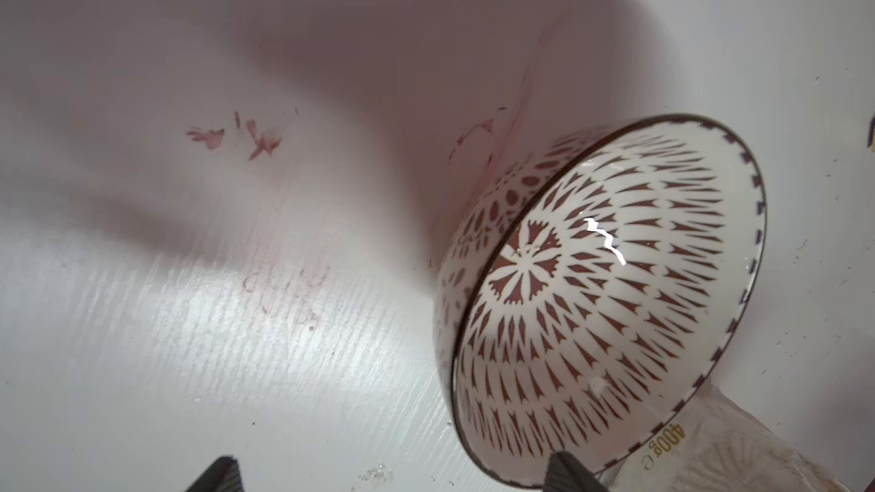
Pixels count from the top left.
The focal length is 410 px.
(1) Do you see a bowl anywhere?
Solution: Yes.
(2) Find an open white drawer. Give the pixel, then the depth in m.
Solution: I don't see the open white drawer anywhere in the frame.
